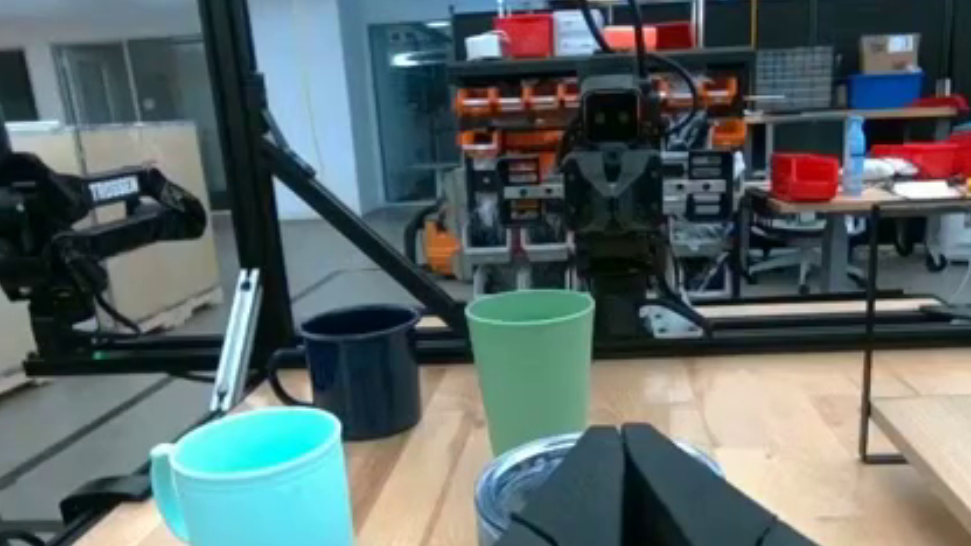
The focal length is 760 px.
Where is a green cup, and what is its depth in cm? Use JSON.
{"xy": [517, 341], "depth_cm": 46.6}
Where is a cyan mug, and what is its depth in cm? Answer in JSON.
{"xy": [250, 474], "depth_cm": 35.5}
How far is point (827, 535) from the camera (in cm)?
43.6
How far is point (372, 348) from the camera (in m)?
0.581
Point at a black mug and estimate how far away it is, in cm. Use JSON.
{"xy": [386, 367], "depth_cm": 59.2}
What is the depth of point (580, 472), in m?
0.086
